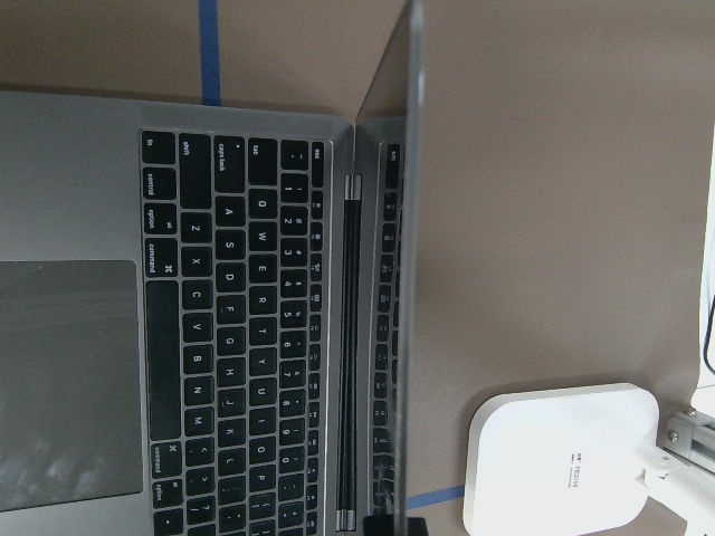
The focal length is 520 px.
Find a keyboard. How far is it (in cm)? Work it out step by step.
Position in the image: (235, 212)
Opposite edges: (146, 333), (325, 333)
Size in the image = 325 - 146 = 179 px
True size: about 10.3 cm
Depth = focal length * true size / size in the image = 520 * 10.3 / 179 = 29.9 cm
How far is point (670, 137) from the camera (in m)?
0.40
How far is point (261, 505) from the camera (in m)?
0.32
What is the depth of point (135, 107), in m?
0.27
